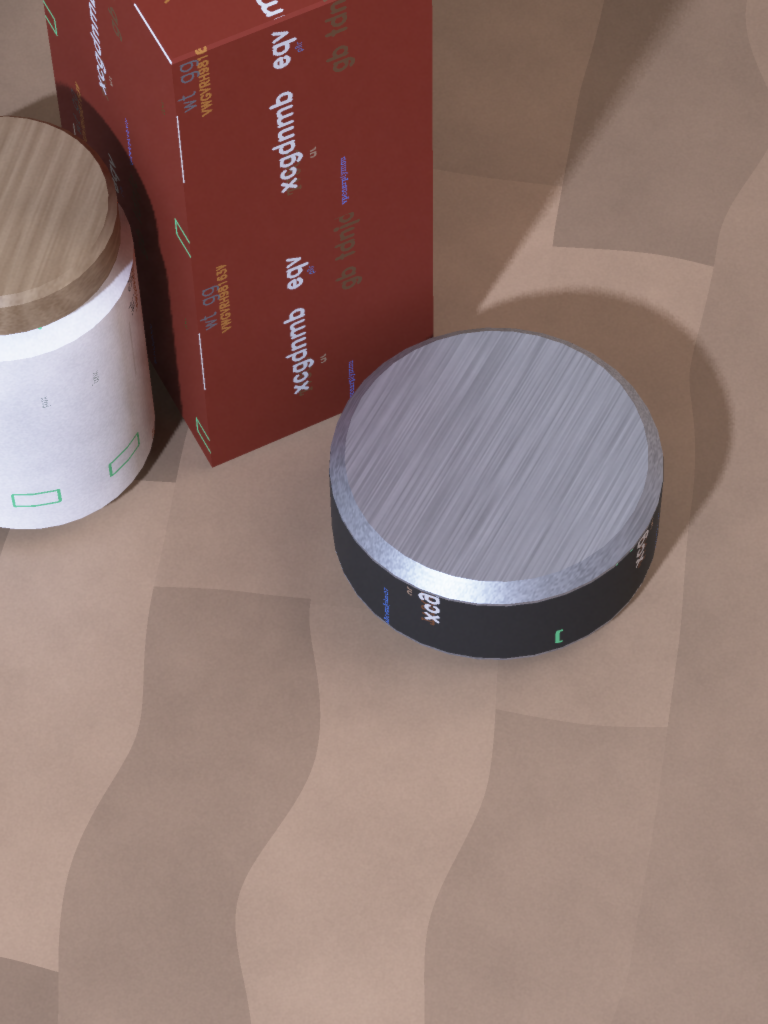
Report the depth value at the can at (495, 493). Around 84.8 cm
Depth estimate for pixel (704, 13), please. Around 98.1 cm
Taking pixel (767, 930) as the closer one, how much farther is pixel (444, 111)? Around 14.3 cm
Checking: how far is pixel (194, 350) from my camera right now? Around 85.7 cm
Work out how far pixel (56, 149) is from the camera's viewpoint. Around 82.7 cm
